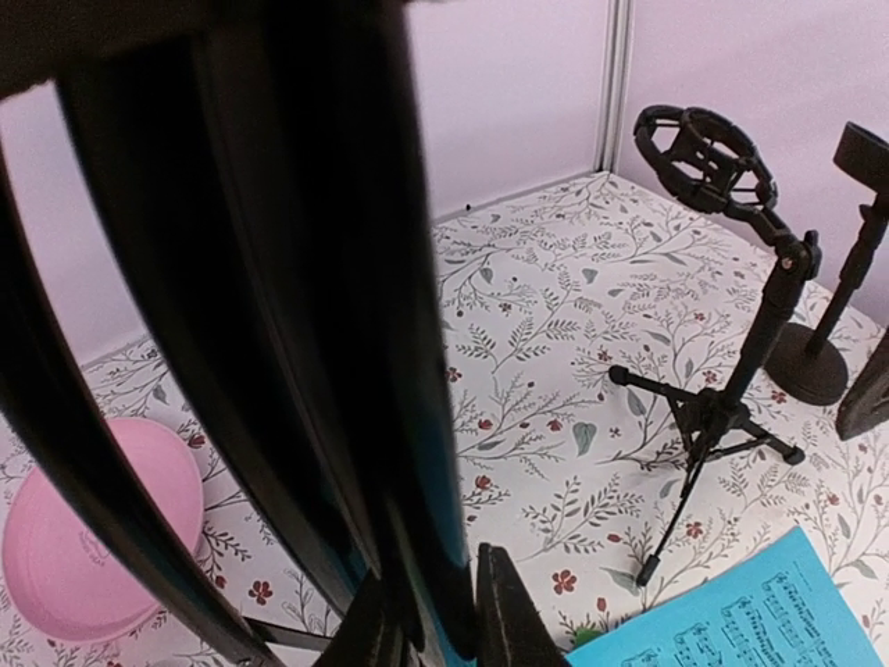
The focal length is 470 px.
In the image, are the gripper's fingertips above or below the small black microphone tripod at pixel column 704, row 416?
Below

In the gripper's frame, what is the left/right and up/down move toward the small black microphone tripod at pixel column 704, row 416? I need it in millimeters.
176 mm right, then 87 mm down

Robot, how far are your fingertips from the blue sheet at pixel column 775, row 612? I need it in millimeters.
298 mm

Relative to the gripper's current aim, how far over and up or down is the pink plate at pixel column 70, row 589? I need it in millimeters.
277 mm left, then 193 mm down

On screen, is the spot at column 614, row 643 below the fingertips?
Yes

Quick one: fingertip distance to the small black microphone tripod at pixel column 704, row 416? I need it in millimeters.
256 mm

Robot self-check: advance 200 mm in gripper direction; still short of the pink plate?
No

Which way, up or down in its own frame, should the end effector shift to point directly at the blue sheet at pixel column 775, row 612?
Down

